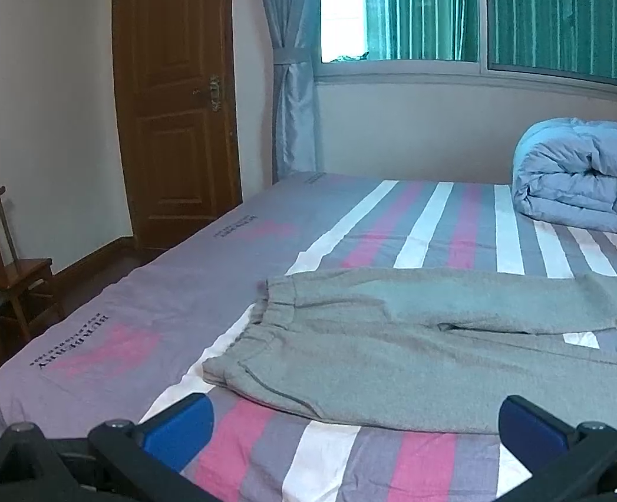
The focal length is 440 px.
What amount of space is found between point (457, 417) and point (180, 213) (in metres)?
2.424

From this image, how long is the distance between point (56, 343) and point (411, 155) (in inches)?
70.59

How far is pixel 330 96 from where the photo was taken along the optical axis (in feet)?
6.903

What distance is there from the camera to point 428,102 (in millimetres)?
1954

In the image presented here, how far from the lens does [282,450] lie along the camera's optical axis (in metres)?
0.430

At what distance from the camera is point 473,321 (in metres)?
0.624

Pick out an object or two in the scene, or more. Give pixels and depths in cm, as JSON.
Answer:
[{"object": "grey sweatpants", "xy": [398, 360], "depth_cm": 55.9}, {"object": "bed", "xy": [73, 366], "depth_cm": 59.7}]

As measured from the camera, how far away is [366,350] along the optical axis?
58.4 cm

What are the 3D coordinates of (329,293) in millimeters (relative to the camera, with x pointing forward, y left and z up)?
(739, -35, -71)

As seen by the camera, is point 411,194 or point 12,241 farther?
point 12,241

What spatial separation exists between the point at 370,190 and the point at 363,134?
2.302 ft

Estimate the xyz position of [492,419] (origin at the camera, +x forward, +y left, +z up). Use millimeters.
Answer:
(437, -205, -186)

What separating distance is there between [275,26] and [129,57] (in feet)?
3.291

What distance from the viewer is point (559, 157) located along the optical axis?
107.1cm

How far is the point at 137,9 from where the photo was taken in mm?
2184

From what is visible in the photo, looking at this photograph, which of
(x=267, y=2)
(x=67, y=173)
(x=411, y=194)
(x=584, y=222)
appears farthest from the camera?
(x=67, y=173)

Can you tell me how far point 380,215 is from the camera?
122.0 centimetres

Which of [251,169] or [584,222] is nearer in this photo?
[584,222]
